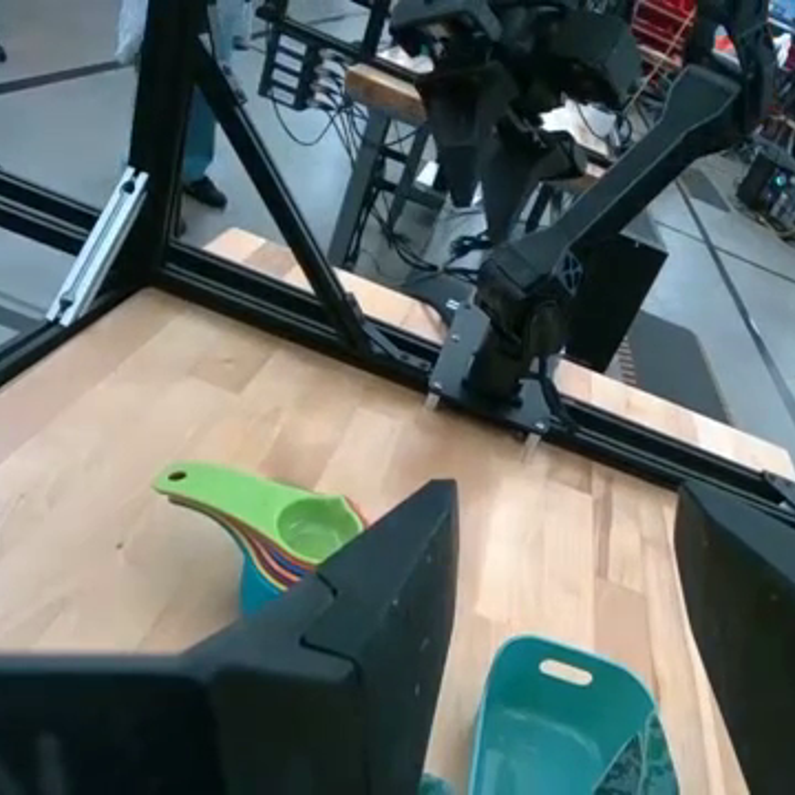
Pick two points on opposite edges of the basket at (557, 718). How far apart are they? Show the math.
Real size ~ 10.8 cm
Opposite edges: (478, 715), (656, 715)
Apparent size = 656 - 478 = 178 px
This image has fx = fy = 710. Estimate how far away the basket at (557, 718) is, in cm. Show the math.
Distance from the camera = focal length * real size / apparent size = 710 * 10.8 / 178 = 43.1 cm
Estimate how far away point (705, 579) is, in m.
0.092
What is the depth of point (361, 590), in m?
0.067
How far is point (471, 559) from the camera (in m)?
0.533
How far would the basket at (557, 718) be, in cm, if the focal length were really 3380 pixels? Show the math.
Distance from the camera = focal length * real size / apparent size = 3380 * 10.8 / 178 = 205.1 cm
